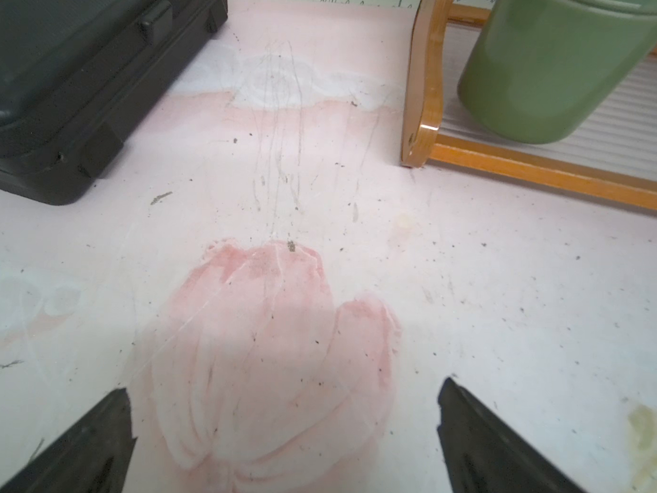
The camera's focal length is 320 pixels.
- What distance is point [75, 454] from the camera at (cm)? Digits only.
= 6.6
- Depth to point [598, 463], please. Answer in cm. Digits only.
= 14.6
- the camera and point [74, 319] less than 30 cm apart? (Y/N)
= Y
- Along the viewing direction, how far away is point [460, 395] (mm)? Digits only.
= 95
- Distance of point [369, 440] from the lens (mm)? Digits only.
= 135
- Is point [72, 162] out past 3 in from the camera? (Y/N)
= Y
